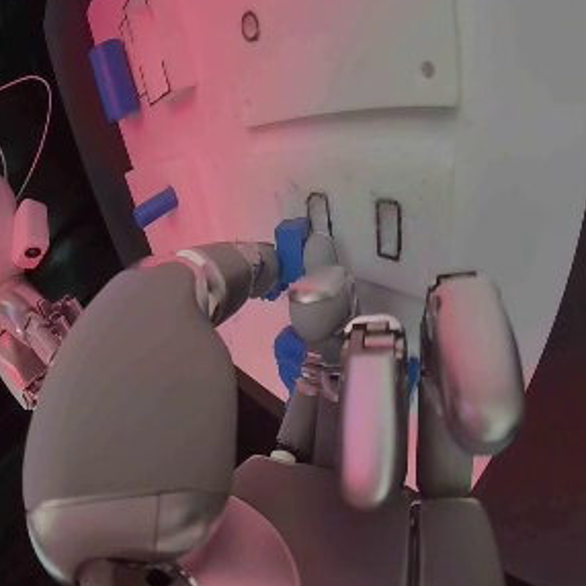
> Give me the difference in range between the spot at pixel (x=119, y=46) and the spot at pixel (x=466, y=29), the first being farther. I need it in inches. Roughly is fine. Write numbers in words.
Four inches
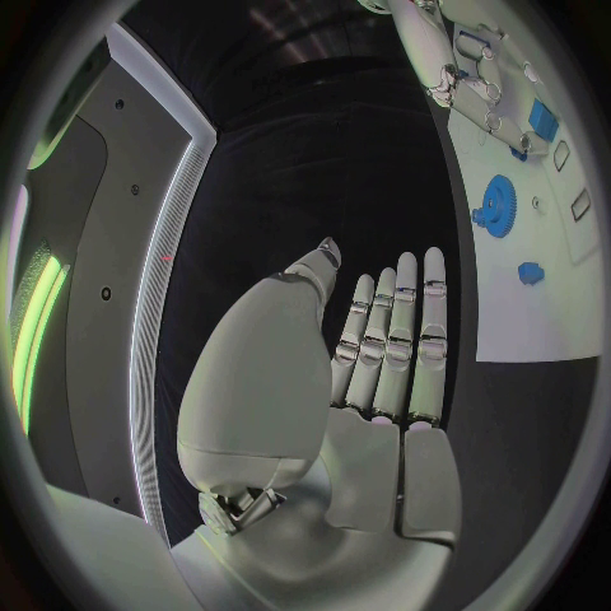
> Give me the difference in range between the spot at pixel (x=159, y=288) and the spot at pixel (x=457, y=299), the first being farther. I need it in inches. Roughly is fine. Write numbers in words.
Twenty-one inches
